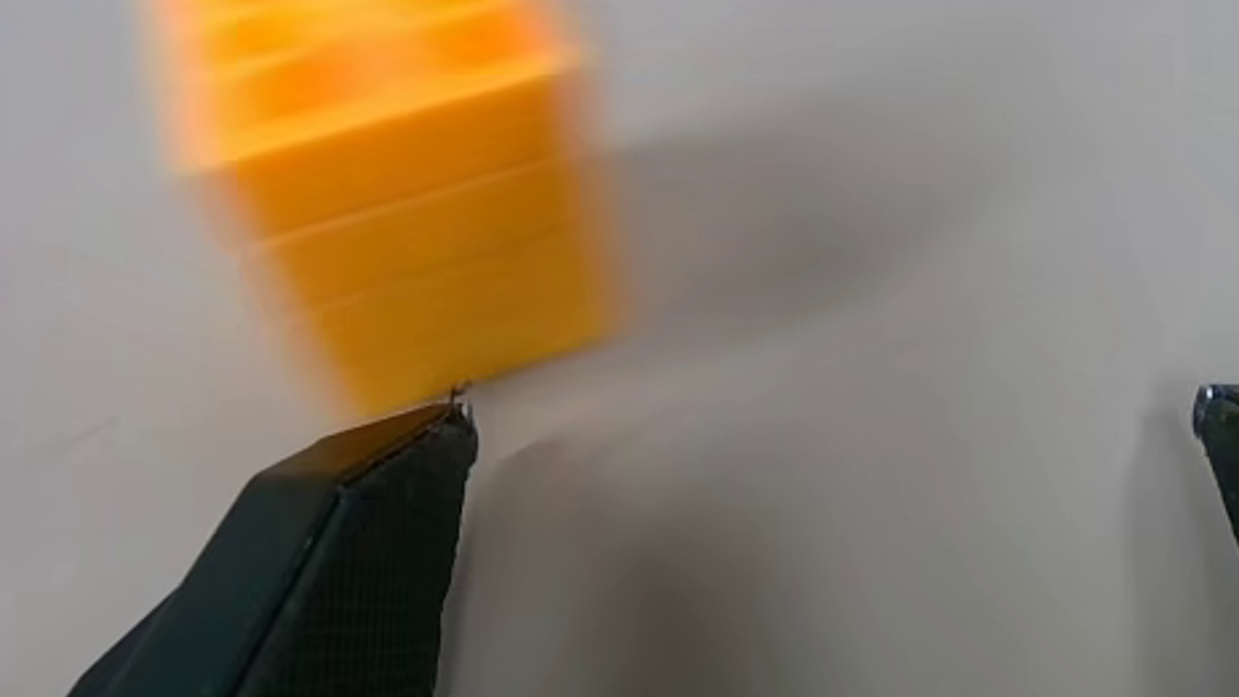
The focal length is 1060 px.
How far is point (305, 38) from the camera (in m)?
0.088
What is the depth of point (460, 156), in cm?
9.0
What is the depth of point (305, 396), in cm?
11.3
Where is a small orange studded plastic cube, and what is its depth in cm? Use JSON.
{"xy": [383, 129], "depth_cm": 8.5}
